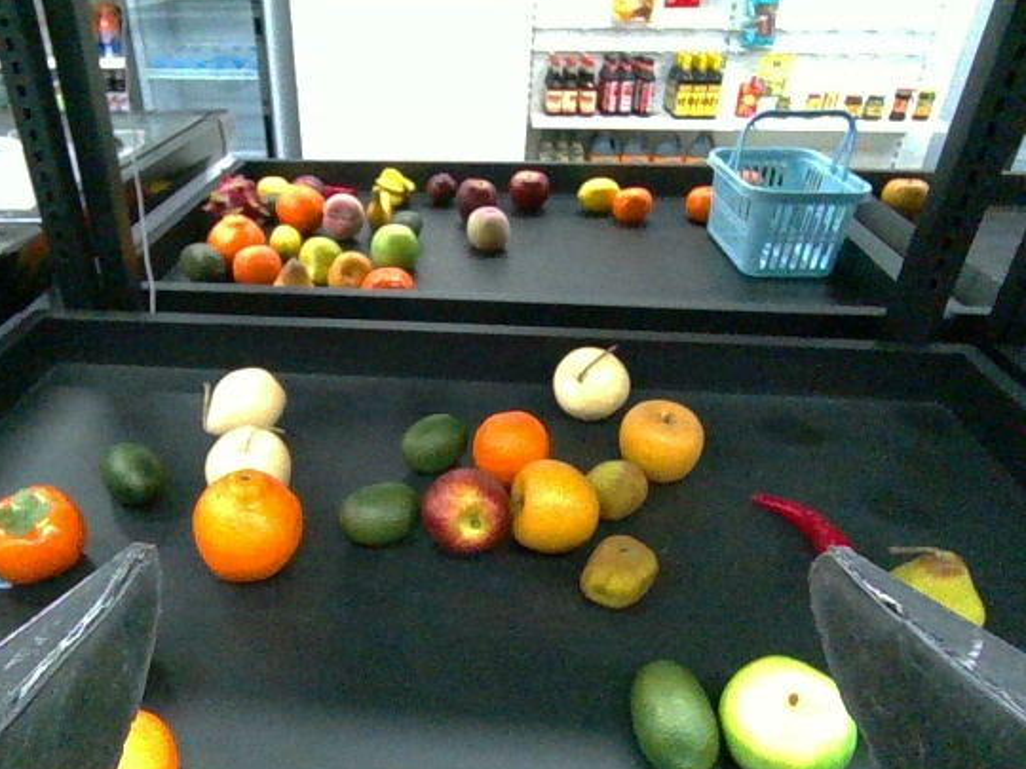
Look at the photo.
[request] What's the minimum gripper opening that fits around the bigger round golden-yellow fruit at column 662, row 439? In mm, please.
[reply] around 85 millimeters
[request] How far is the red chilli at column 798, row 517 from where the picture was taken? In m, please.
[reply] around 0.730 meters
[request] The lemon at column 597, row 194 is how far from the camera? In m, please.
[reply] around 1.581 meters
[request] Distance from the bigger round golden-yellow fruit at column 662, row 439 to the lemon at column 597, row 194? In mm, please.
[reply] around 942 millimeters
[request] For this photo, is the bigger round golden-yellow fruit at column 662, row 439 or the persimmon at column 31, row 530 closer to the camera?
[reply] the persimmon
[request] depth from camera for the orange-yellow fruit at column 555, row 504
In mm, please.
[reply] around 690 millimeters
